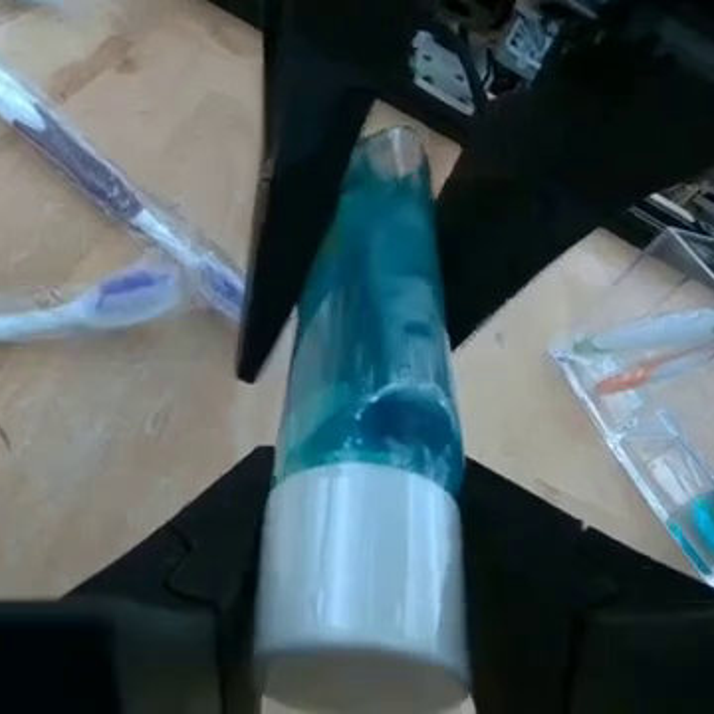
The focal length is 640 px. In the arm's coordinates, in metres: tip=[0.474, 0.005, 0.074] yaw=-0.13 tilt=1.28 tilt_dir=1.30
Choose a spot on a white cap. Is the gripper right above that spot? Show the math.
White cap: at (359, 566)
Going straight down, the gripper lands at: (349, 468)
Gap right in the picture: about -0.014 m
Gap up in the picture: about -0.035 m
Picture right, in the arm's axes = (cos(yaw), sin(yaw)) = (cos(-0.13), sin(-0.13)) = (0.992, -0.130)
Picture up, in the arm's axes = (-sin(yaw), cos(yaw)) = (0.130, 0.992)
Move = gap right * picture right + gap up * picture up = -0.014 * (0.992, -0.130) + (-0.035) * (0.130, 0.992) = (-0.018, -0.033) m
New position = tip + move = (0.474, 0.005) + (-0.018, -0.033) = (0.456, -0.028) m
Length of the move = sqrt((-0.018)^2 + (-0.033)^2) = 0.038 m
Lined up (within 0.02 m)? 0.038 >= 0.02, so no
